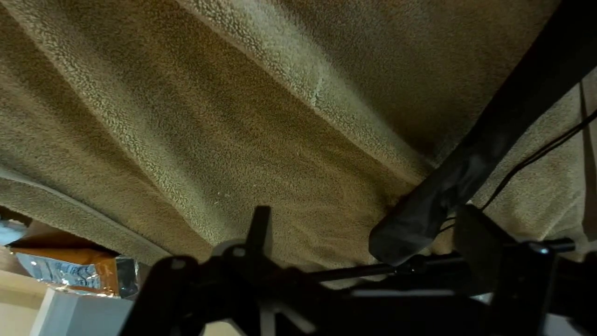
**Question:** Distance of the spot at (175, 213) from the lens?
**Answer:** About 45.6 centimeters

**Question:** Distance of the spot at (38, 262) from the lens?
**Answer:** About 49.8 centimeters

**Question:** Distance of the spot at (452, 168) from the lens?
**Answer:** About 34.0 centimeters

**Question:** Distance of the spot at (492, 64) from the lens?
**Answer:** About 31.5 centimeters

**Question:** Distance of the spot at (500, 33) from the lens?
**Answer:** About 29.1 centimeters

**Question:** Distance of the spot at (540, 98) from the lens?
**Answer:** About 28.3 centimeters

